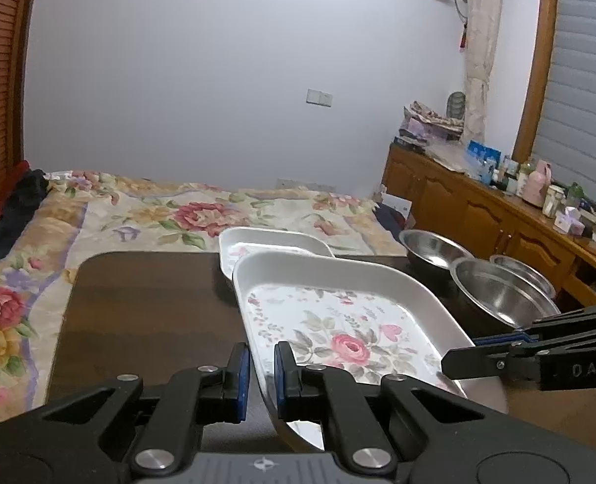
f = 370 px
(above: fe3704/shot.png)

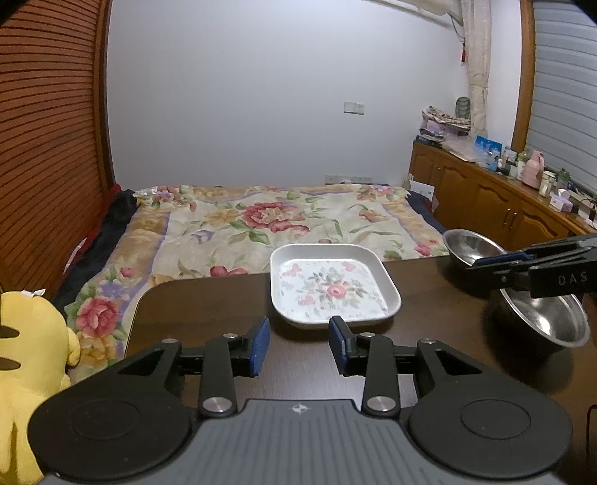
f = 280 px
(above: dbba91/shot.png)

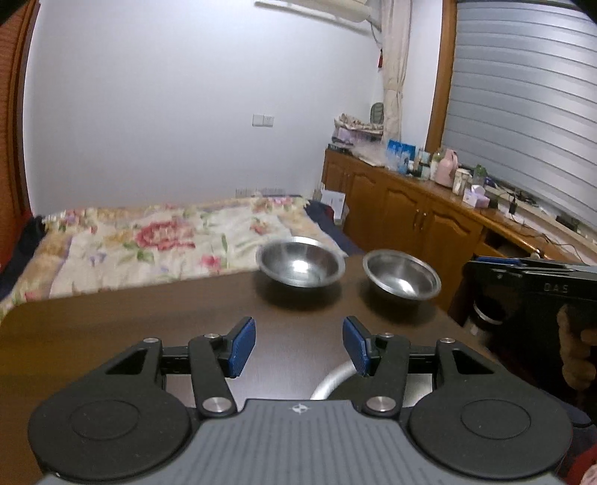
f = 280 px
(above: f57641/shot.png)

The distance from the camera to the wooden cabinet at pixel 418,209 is 1.47 meters.
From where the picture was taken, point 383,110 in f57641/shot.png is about 2.02 meters away.
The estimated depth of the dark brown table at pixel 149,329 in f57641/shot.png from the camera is 0.30 meters.
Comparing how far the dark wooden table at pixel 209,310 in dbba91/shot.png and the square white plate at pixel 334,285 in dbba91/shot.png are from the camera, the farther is the square white plate.
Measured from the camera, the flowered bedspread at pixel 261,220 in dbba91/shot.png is 1.08 meters away.
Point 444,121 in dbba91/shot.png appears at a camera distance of 1.76 meters.
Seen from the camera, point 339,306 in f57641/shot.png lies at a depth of 0.40 meters.
